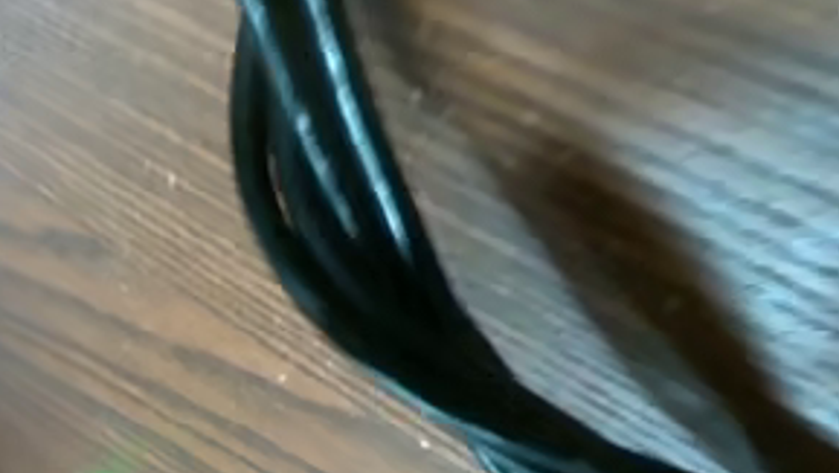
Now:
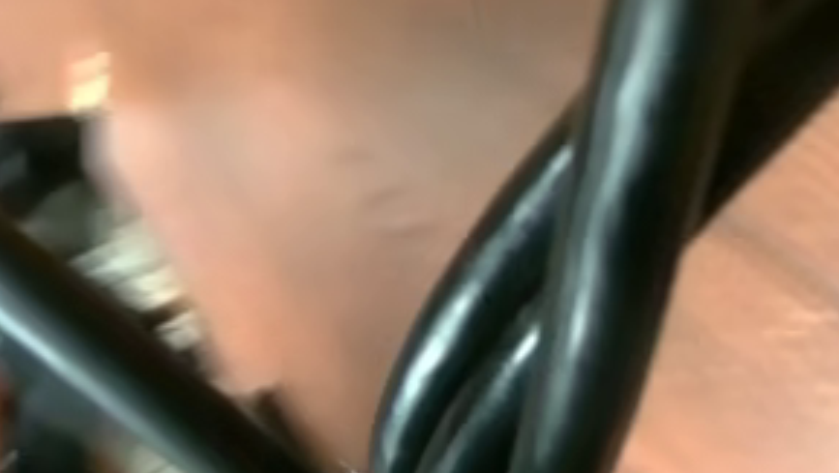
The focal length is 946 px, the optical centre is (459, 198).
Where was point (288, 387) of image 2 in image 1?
out of view
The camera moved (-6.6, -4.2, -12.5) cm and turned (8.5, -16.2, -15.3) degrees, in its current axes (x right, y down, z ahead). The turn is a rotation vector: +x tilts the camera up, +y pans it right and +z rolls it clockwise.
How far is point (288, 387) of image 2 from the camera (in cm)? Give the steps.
Same point in image 1: out of view, so can't triangulate
Depth by eye ≈ 56.8 cm
